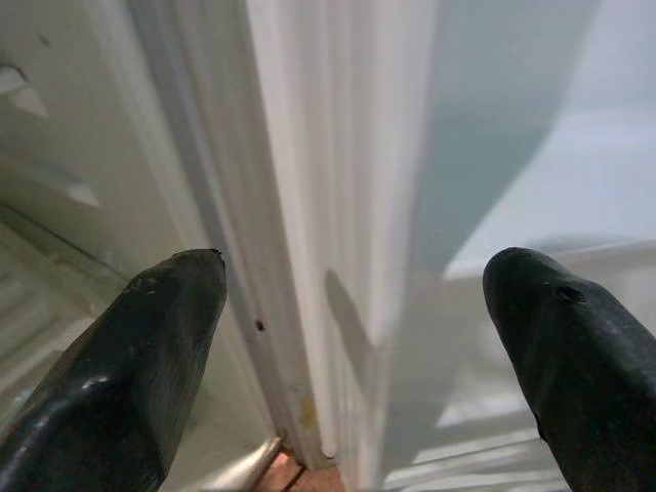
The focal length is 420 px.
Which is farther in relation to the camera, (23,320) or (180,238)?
(23,320)

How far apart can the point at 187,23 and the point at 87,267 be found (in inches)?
9.94

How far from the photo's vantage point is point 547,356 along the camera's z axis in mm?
74

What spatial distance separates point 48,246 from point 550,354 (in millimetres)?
379

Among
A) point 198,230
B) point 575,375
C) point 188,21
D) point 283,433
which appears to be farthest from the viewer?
point 283,433

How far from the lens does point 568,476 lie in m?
0.07

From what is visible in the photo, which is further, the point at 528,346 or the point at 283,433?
the point at 283,433

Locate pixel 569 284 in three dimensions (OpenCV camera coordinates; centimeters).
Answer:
(4.3, 0.7, 7.4)

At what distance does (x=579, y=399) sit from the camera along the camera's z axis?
65 millimetres

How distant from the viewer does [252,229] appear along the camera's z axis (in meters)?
0.22

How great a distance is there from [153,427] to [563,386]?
0.07 meters

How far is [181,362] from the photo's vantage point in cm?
7.3

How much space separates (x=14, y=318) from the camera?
0.30m

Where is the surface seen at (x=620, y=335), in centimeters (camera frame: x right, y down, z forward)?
(4.5, 1.4, 6.3)

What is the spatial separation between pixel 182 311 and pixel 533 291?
66 mm

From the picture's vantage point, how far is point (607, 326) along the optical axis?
0.212ft

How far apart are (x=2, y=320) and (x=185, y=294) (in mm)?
307

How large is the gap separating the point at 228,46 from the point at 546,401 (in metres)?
0.14

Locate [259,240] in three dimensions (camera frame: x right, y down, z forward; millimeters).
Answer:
(-38, -2, 225)

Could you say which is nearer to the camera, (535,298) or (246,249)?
(535,298)

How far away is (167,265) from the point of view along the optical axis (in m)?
0.08

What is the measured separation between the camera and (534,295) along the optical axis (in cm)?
7.9

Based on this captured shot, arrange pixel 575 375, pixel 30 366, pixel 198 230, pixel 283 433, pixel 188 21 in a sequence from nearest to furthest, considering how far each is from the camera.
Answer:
pixel 575 375
pixel 188 21
pixel 198 230
pixel 30 366
pixel 283 433
